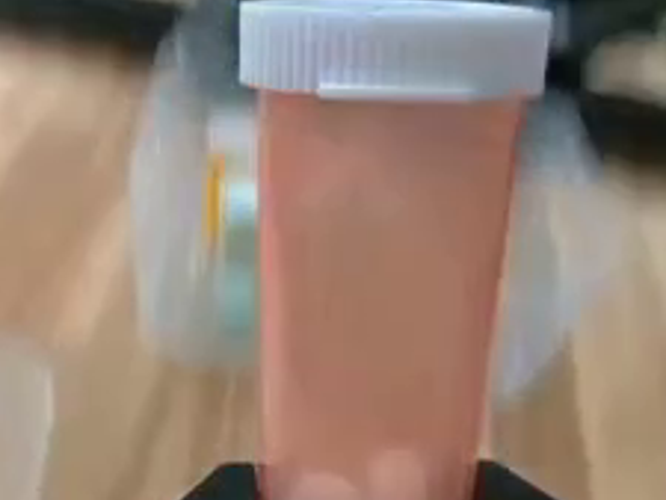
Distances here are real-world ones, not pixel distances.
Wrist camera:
the spot at (608,235) to the spot at (412,190) dist	0.496 metres
the spot at (412,250) to the spot at (63,16) dist	0.586 metres
the spot at (128,72) to the spot at (113,241) dist	0.177 metres
which farther the spot at (113,241) vs the spot at (412,190)	The spot at (113,241)
the spot at (412,250) observed depth	0.083 metres
the spot at (128,72) observed depth	0.608 metres
the spot at (63,16) camera range	0.620 metres
viewer distance to the spot at (608,235)	0.554 metres
